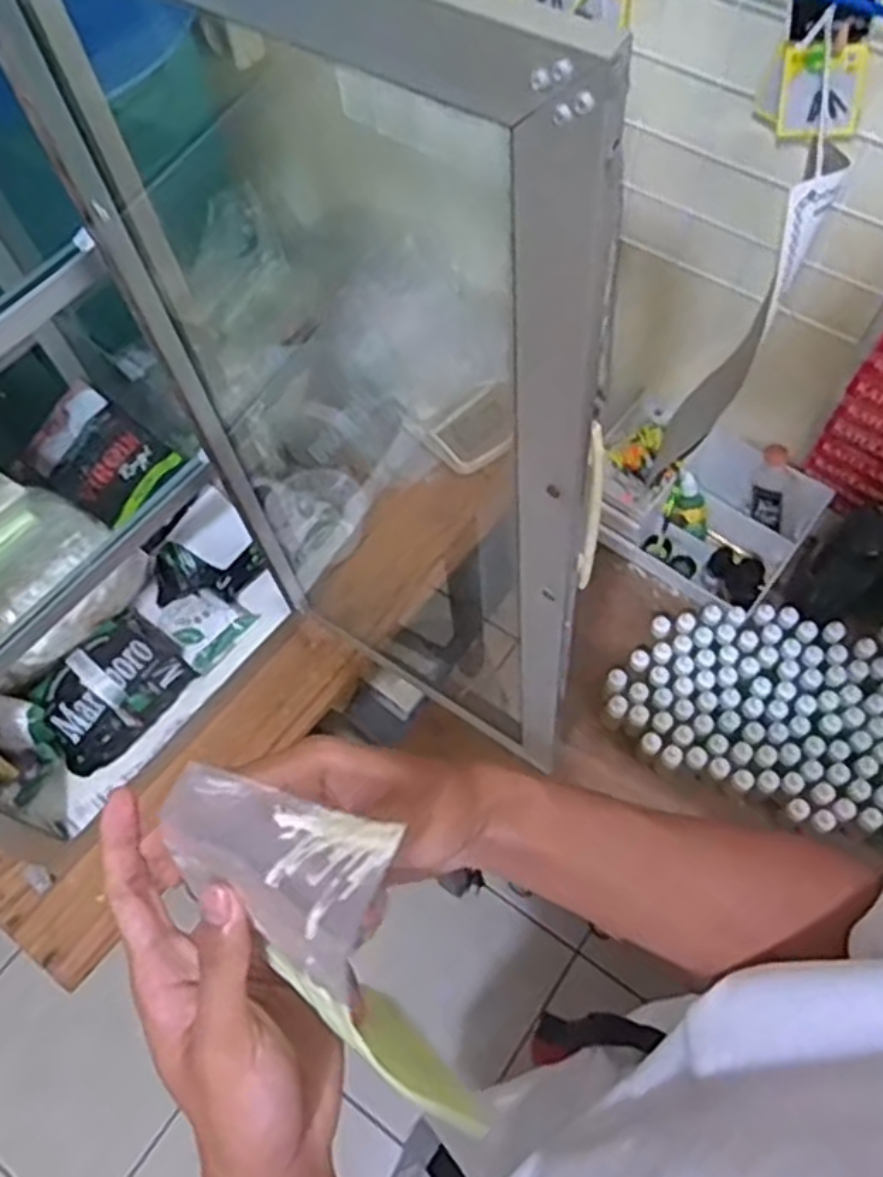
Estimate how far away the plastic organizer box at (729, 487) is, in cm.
94.9
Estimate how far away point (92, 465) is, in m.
0.790
